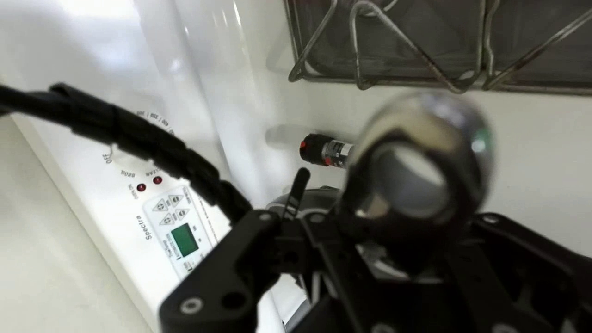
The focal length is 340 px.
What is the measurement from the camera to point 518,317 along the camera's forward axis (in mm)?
72

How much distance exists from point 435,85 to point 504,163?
0.106 meters

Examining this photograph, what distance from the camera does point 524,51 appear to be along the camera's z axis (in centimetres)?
28.6

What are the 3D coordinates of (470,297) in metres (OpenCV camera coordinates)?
(0.039, 0.030, 0.077)

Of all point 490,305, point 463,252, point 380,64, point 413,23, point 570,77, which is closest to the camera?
point 490,305

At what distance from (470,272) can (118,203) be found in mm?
349

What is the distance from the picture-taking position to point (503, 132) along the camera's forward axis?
0.329m

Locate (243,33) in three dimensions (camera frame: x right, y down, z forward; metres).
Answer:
(-0.075, -0.185, 0.469)

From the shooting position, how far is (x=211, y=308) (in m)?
0.082

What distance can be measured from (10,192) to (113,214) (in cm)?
10.4

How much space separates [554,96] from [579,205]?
111 mm

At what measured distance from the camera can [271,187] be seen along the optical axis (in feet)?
1.948

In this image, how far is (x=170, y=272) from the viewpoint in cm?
41.6

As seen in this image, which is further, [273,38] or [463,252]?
[273,38]

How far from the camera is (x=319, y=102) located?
17.74 inches

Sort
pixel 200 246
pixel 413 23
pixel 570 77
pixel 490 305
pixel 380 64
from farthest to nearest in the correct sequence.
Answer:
1. pixel 200 246
2. pixel 380 64
3. pixel 413 23
4. pixel 570 77
5. pixel 490 305

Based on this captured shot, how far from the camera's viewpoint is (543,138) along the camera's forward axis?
310mm

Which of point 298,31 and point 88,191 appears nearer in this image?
point 88,191

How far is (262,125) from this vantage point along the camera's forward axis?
0.531 m

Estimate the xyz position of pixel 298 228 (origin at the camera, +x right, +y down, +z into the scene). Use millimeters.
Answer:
(0, 21, 117)

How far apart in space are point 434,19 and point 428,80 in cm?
5.8

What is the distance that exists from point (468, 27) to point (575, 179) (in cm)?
17.0

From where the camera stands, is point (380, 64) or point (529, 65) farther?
point (380, 64)
